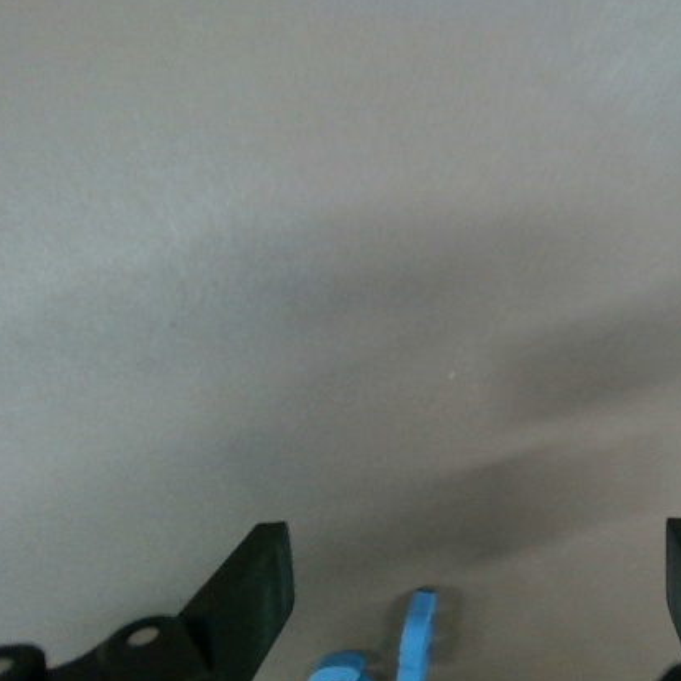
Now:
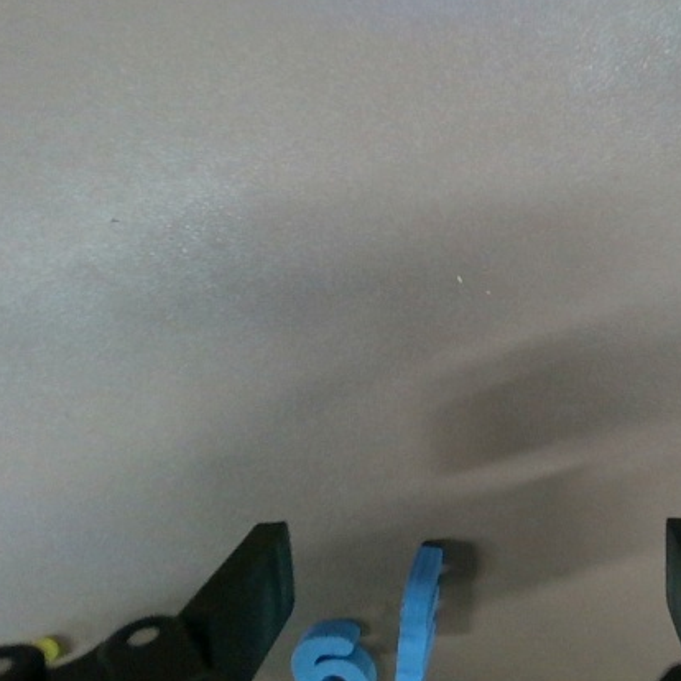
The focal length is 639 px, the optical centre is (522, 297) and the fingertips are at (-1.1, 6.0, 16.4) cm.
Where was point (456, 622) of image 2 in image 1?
[447, 655]
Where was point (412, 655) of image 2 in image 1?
out of view
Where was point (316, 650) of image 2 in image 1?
[327, 678]
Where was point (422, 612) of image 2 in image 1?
[418, 649]
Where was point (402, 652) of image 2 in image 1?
[400, 680]
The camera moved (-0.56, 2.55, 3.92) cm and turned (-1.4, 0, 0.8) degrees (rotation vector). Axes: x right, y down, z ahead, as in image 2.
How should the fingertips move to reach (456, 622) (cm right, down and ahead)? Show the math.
Same point in image 1: (447, 655)
Lens distortion: small
Without the rotation = (447, 655) rotated by (1.4, 0, -0.8) degrees = (453, 636)
Parallax in y = 636 − 622 = 14 px
Pixels from centre = 636 − 297 = 339 px
Depth = (focal length × move down − pixels from centre × move ahead) / parallax = (639 × 2.55 − 339 × 3.92) / 14 = (1629.45 − 1328.88) / 14 = 300.57 / 14 = 21.5 cm
Right of the camera = (x − centre x) × depth / focal length = (456 − 522) × 21.5 / 639 = -2.2 cm
Down from the camera = (y − centre y) × depth / focal length = (622 − 297) × 21.5 / 639 = 10.9 cm
Offset = (right, down, depth) − fingertips = (-2.2, 10.9, 21.5) − (-1.1, 6.0, 16.4) = (-1.1, 4.9, 5.1) cm
Would the fingertips close on that exact spot? no
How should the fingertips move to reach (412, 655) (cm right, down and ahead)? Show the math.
Same point in image 1: out of view, so can't triangulate
Depth by eye ≈ 18.5 cm
Right of the camera = (x − centre x) × depth / focal length = (412 − 522) × 18.5 / 639 = -3.2 cm
Down from the camera = (y − centre y) × depth / focal length = (655 − 297) × 18.5 / 639 = 10.4 cm
Offset = (right, down, depth) − fingertips = (-3.2, 10.4, 18.5) − (-1.1, 6.0, 16.4) = (-2.1, 4.4, 2.1) cm
Would the fingertips close on that exact spot? no
